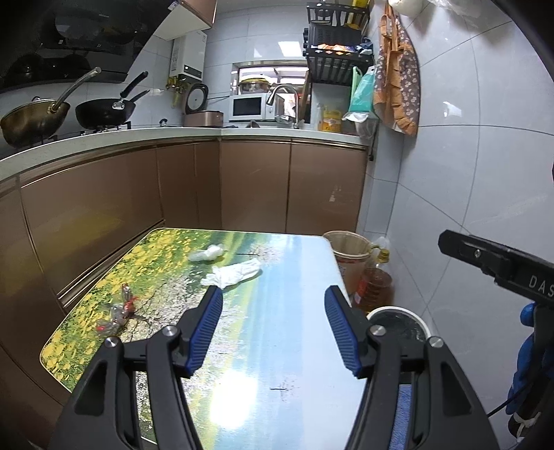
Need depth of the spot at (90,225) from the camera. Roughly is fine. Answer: 45 centimetres
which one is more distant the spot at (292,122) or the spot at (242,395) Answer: the spot at (292,122)
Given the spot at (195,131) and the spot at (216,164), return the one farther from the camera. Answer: the spot at (216,164)
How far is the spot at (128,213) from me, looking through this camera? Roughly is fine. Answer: 61 centimetres
